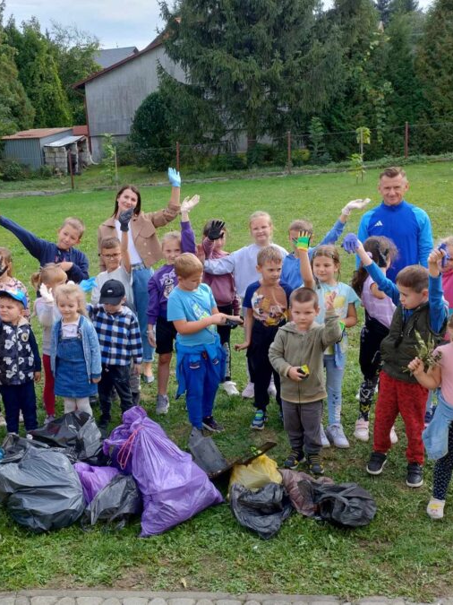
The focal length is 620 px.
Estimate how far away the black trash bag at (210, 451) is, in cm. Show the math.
Endpoints: (191, 431), (222, 473)
Real size: about 38.2 cm
Size in pixels = sqrt((222 - 191)^2 + (473 - 431)^2) = 52 px
Depth = focal length * real size / size in pixels = 620 * 38.2 / 52 = 455.5 cm
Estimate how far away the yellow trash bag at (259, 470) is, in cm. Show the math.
Endpoints: (229, 483), (280, 472)
Real size: about 35.5 cm
Size in pixels = sqrt((280 - 229)^2 + (483 - 472)^2) = 52 px
Depth = focal length * real size / size in pixels = 620 * 35.5 / 52 = 423.3 cm
